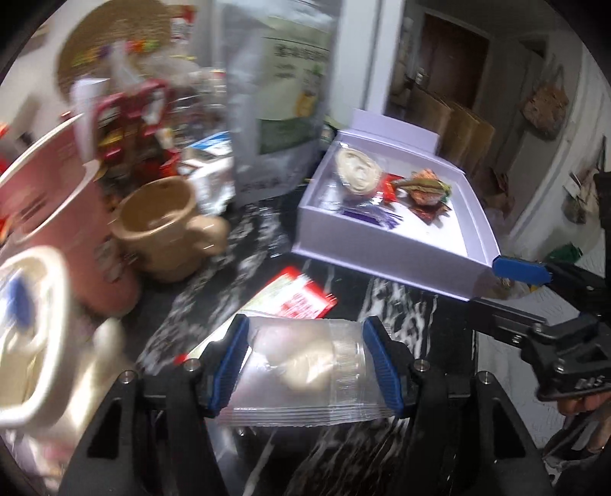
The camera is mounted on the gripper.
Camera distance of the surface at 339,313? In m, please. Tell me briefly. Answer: About 0.205 m.
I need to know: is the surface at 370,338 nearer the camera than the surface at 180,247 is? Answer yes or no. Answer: yes
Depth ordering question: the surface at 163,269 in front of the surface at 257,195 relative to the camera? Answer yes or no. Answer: yes
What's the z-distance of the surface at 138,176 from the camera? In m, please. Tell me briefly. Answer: It's roughly 0.199 m from the lens.
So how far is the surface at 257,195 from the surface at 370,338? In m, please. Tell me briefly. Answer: Around 0.238 m, point to point.
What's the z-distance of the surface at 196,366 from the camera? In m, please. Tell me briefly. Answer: Approximately 0.073 m.
